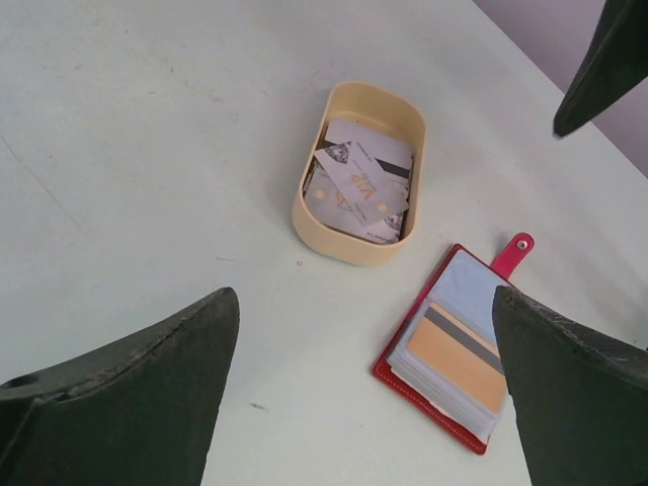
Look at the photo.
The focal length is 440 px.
Centering the tool tip on the beige oval tray @ <362, 103> calls for a sideways translation of 0.2 inches left.
The camera sees the beige oval tray @ <362, 103> at a depth of 17.7 inches.
Seen from the wrist camera, the card holder @ <443, 338> is offset from the fingertips by 2.4 inches right.
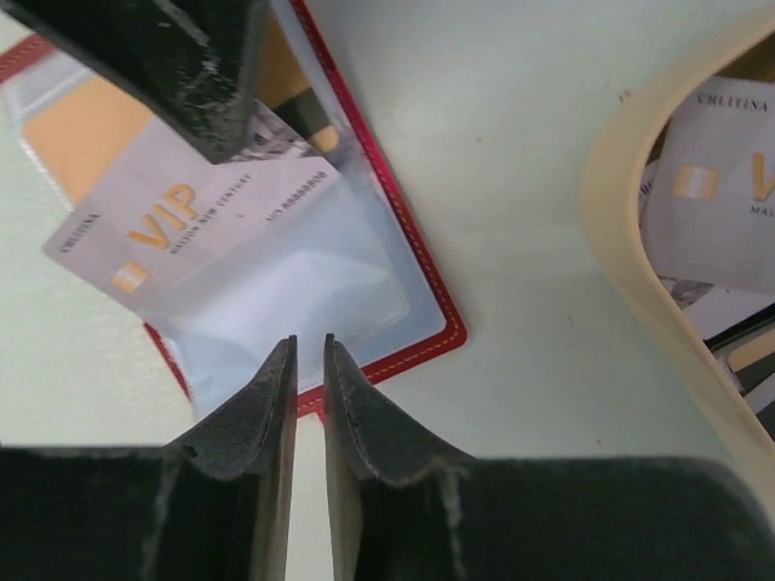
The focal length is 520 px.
Centering the tool tip on the beige tray @ <625, 144> calls for a sideways translation of 3.3 inches right.
The camera sees the pale VIP card @ <732, 235> at a depth of 5.6 inches.
Seen from the wrist camera, the pale VIP card @ <732, 235> is offset from the fingertips by 4.6 inches right.
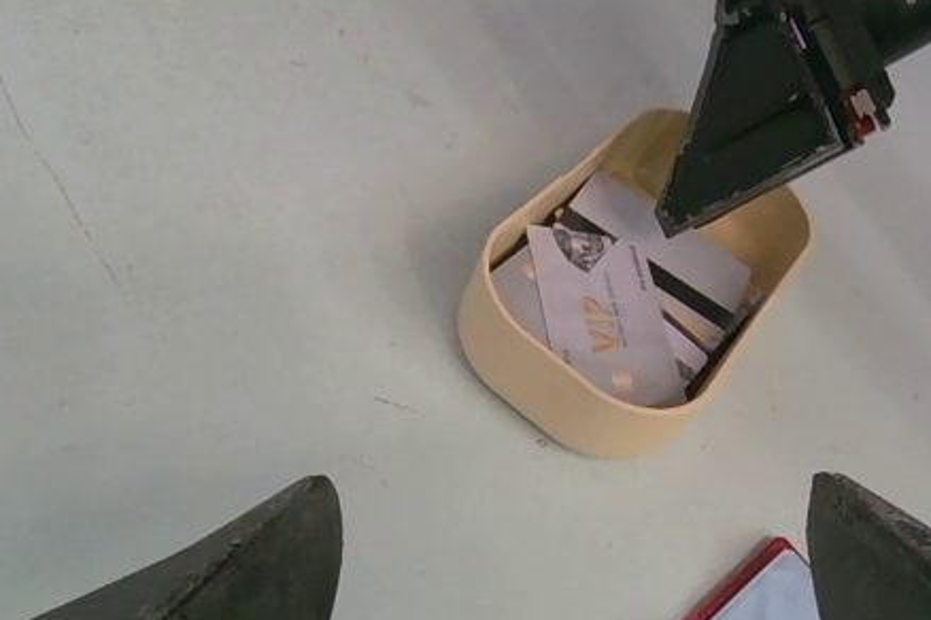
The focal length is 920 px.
Centering the tool tip on the pale VIP card @ <600, 300> calls for a sideways translation of 0.4 inches right.
The camera sees the beige tray @ <594, 423> at a depth of 13.0 inches.
